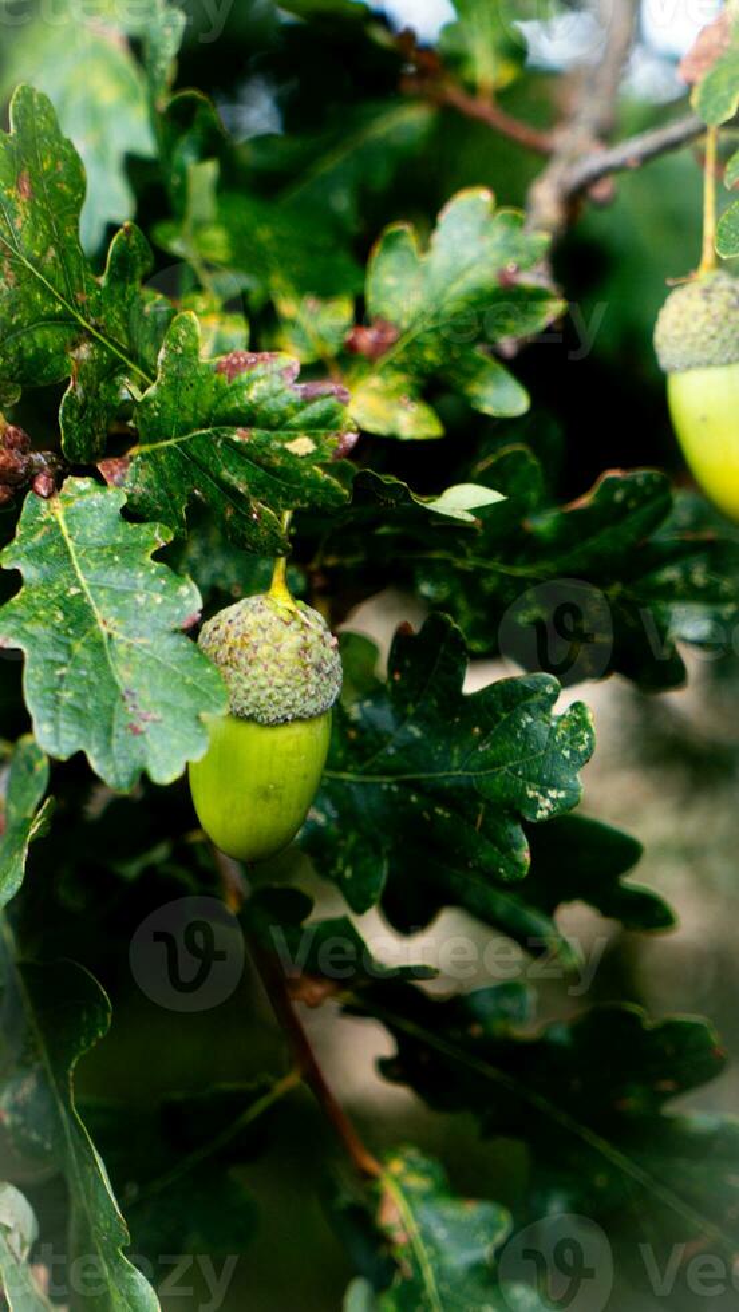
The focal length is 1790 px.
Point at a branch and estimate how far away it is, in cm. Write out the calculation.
Position in the image: (293, 1020)
Endpoints: (210, 846), (374, 1178)
Span in the image = √((374 - 210)² + (1178 - 846)²) = 370 px
Real span ≈ 4.9 cm
Depth = focal length · real span / span in the image = 1790 · 4.9 / 370 = 23.7 cm
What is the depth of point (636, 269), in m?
0.307
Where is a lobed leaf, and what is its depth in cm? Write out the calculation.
Position in the image: (443, 771)
Endpoints: (312, 854), (556, 696)
Span in the image = √((556 - 312)² + (854 - 696)²) = 291 px
Real span ≈ 3.4 cm
Depth = focal length · real span / span in the image = 1790 · 3.4 / 291 = 20.9 cm
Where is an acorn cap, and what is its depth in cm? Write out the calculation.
Position in the image: (275, 659)
Endpoints: (214, 615), (332, 703)
Span in the image = √((332 - 214)² + (703 - 615)²) = 147 px
Real span ≈ 1.5 cm
Depth = focal length · real span / span in the image = 1790 · 1.5 / 147 = 18.3 cm
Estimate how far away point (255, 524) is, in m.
0.184
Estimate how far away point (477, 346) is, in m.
0.228
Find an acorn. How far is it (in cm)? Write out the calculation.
Position in the image: (265, 722)
Endpoints: (247, 858), (284, 564)
Span in the image = √((284 - 247)² + (858 - 564)²) = 296 px
Real span ≈ 3.1 cm
Depth = focal length · real span / span in the image = 1790 · 3.1 / 296 = 18.7 cm
